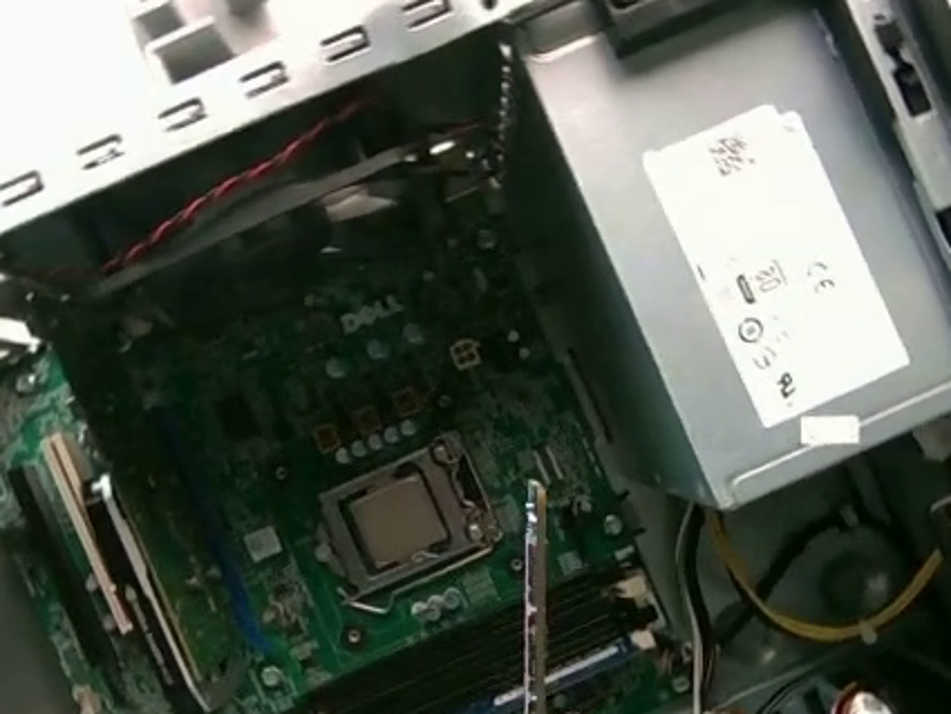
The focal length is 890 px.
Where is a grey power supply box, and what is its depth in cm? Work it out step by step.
Pixel: (768, 318)
Edges: (657, 45), (821, 468)
Span in the image = sqrt((821 - 657)^2 + (468 - 45)^2) = 454 px
Physical span: about 11.9 cm
Depth = focal length * physical span / span in the image = 890 * 11.9 / 454 = 23.3 cm
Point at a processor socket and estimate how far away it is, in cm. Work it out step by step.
Pixel: (417, 518)
Edges: (328, 560), (481, 484)
Span in the image = sqrt((481 - 328)^2 + (560 - 484)^2) = 171 px
Physical span: about 7.1 cm
Depth = focal length * physical span / span in the image = 890 * 7.1 / 171 = 37.0 cm
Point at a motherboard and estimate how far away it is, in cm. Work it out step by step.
Pixel: (256, 468)
Edges: (50, 636), (587, 425)
Span in the image = sqrt((587 - 50)^2 + (636 - 425)^2) = 577 px
Physical span: about 24.4 cm
Depth = focal length * physical span / span in the image = 890 * 24.4 / 577 = 37.6 cm
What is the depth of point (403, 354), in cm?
37.4
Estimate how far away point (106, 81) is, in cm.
38.6
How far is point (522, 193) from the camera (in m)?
0.33
